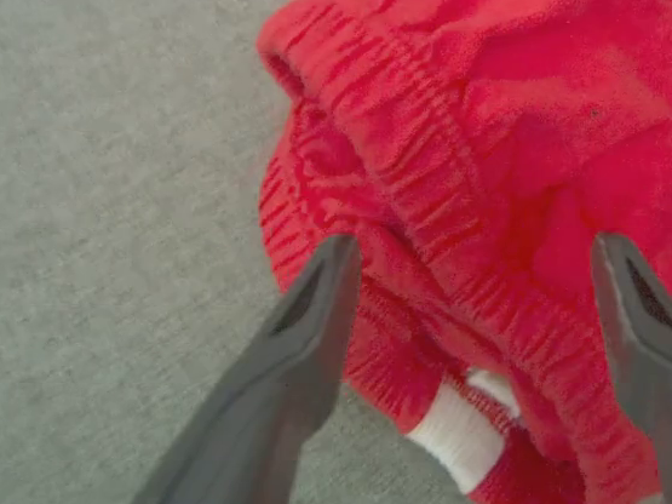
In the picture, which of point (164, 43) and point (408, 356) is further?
point (164, 43)

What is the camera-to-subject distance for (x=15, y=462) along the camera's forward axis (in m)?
0.14

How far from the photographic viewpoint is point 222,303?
14.2cm

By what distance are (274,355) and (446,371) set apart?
0.06m

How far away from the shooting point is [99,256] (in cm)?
14.5

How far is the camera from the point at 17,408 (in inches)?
5.45

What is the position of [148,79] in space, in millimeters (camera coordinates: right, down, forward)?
(-45, -43, 158)

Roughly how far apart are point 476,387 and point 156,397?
0.212 ft

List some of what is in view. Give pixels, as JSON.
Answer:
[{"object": "gathered waistband", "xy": [406, 131]}]

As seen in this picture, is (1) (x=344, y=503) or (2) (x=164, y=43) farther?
(2) (x=164, y=43)

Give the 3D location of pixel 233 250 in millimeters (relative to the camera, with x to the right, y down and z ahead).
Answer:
(-22, -1, 145)

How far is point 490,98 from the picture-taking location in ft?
0.36

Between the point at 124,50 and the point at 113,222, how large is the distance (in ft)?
0.15

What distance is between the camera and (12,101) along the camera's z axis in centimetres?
15.8

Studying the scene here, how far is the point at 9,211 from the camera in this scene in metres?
0.15

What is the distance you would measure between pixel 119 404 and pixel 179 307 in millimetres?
21

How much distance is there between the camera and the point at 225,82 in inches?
6.17
